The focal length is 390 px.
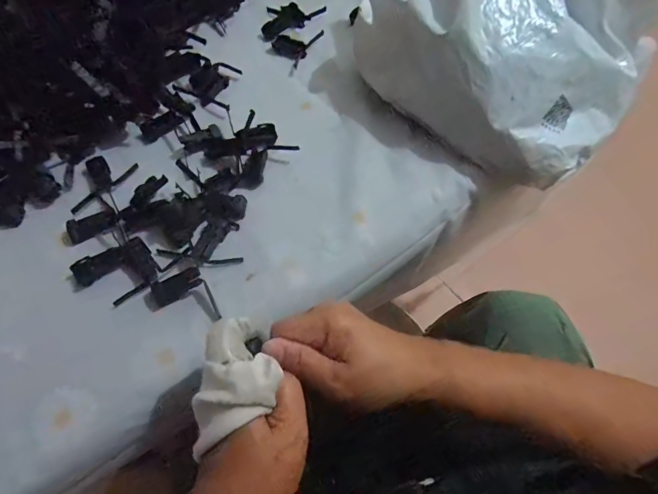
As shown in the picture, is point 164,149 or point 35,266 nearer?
point 35,266

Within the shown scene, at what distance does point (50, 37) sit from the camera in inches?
15.21

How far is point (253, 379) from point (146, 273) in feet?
0.61

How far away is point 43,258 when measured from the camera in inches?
13.61

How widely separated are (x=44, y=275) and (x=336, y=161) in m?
0.31

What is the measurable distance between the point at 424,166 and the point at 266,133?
0.573ft

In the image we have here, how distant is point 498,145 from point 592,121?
3.88 inches

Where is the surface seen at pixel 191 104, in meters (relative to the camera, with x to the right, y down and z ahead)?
(-0.165, -0.170, 0.451)

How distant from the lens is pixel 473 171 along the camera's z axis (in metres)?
0.44

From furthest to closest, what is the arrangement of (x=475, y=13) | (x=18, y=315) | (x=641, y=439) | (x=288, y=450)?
(x=475, y=13)
(x=18, y=315)
(x=641, y=439)
(x=288, y=450)

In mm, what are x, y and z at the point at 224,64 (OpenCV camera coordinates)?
(-136, -234, 489)

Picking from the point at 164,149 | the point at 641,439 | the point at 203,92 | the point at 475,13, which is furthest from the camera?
the point at 203,92

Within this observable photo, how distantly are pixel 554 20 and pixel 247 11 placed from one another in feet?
1.28

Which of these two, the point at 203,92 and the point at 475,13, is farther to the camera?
the point at 203,92

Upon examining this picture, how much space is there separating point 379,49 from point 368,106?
0.192 ft

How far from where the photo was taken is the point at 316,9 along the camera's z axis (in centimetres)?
55.0

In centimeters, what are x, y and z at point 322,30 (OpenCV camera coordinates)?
(-1.1, -28.9, 52.4)

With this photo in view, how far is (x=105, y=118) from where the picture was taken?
1.387 feet

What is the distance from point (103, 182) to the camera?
38.8cm

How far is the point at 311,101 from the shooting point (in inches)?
18.37

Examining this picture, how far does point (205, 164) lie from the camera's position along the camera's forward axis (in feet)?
1.32

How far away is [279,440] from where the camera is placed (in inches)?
8.76

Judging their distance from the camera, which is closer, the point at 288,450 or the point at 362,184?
the point at 288,450
